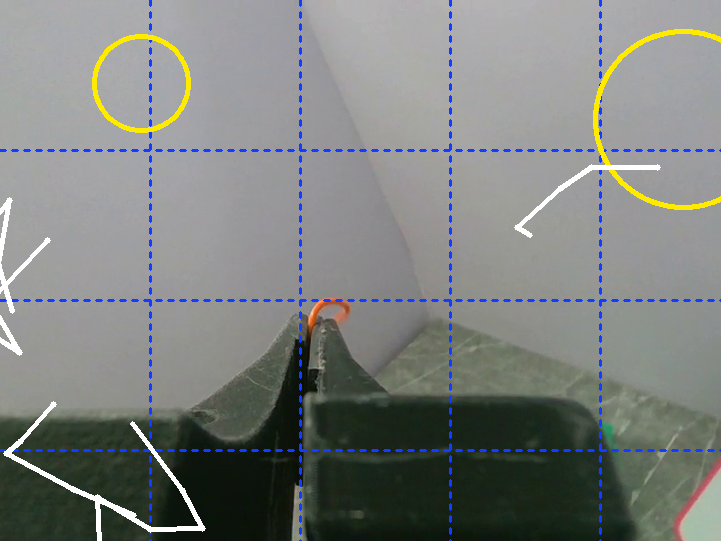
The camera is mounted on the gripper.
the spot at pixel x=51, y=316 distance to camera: 659 mm
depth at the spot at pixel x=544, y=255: 772 mm
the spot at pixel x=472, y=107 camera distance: 706 mm
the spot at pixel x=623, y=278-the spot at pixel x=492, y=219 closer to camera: The spot at pixel x=623, y=278
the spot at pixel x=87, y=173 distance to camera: 656 mm
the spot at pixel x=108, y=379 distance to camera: 722 mm
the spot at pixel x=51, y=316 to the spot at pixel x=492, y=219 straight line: 682 mm
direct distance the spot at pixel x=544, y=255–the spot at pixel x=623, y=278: 118 mm
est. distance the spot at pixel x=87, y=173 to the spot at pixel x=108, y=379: 309 mm
